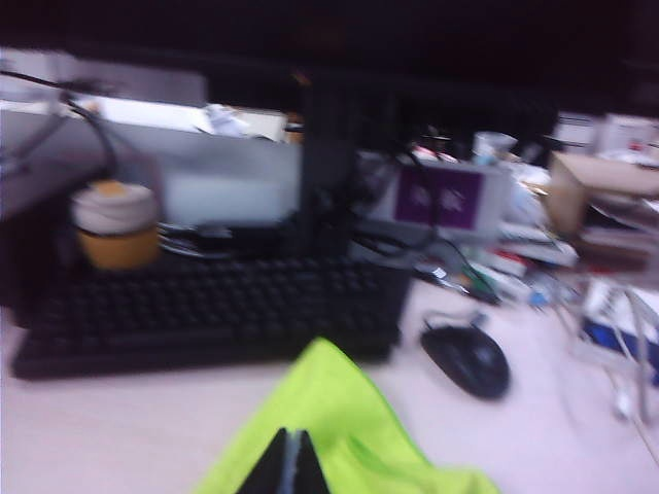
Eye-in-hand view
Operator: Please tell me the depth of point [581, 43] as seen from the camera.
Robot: 0.390 m
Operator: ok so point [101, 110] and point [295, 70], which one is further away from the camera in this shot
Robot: Point [101, 110]
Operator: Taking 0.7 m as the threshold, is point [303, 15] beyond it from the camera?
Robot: No
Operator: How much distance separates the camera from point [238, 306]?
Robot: 0.486 m
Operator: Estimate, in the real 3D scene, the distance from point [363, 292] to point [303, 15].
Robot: 0.283 m
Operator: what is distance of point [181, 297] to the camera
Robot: 0.492 m
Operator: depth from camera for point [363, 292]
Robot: 0.519 m
